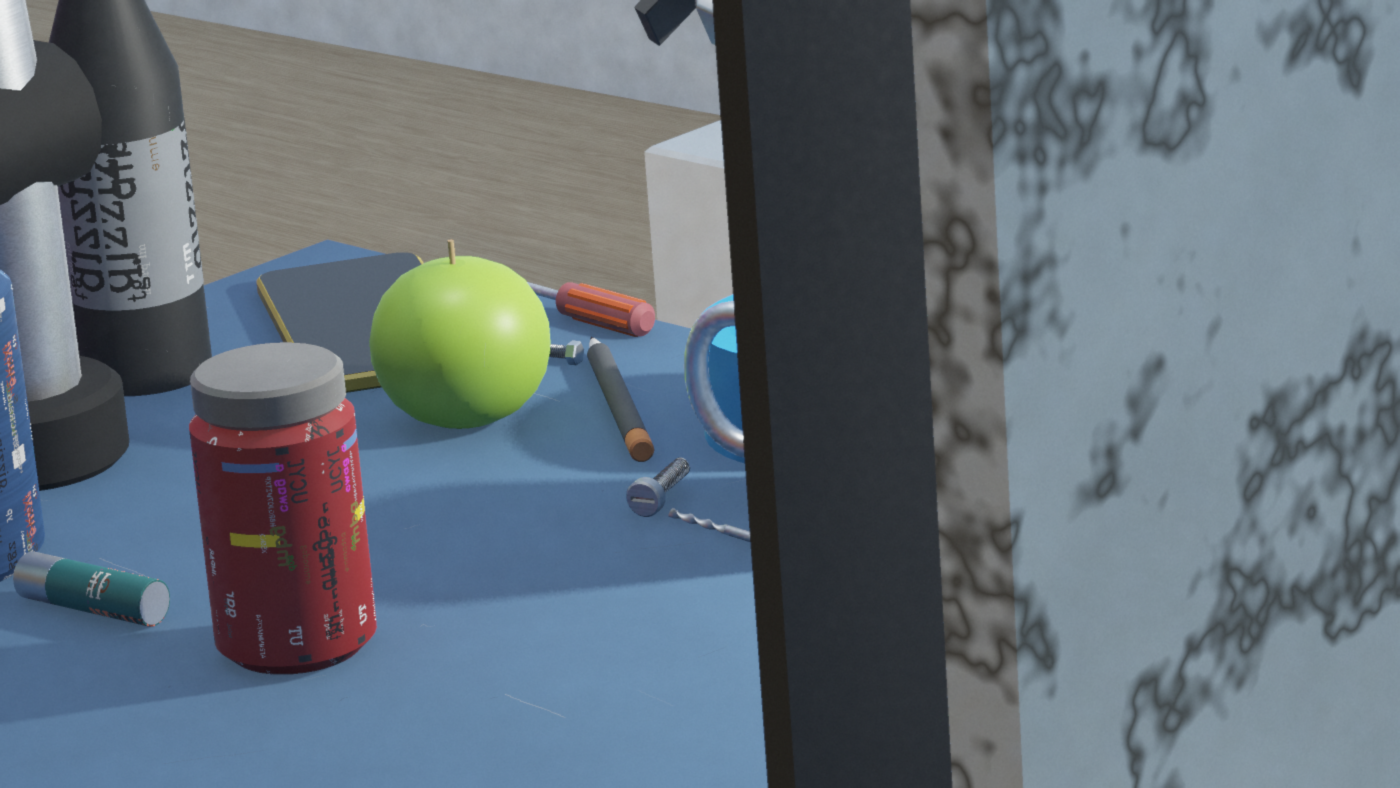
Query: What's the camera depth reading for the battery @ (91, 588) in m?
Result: Measured from the camera, the battery @ (91, 588) is 1.61 m away.
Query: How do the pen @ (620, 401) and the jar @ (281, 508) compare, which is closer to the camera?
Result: Of the pen @ (620, 401) and the jar @ (281, 508), the lower depth value goes to the jar.
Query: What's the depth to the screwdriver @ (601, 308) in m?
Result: From where the picture was taken, the screwdriver @ (601, 308) is about 1.88 m away.
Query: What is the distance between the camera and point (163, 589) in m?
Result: Point (163, 589) lies at roughly 1.60 m from the camera.
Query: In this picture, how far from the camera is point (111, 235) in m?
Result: The photo places point (111, 235) at a depth of 1.82 m.
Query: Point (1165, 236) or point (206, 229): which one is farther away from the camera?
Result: Between point (1165, 236) and point (206, 229), the greater distance from the camera belongs to point (206, 229).
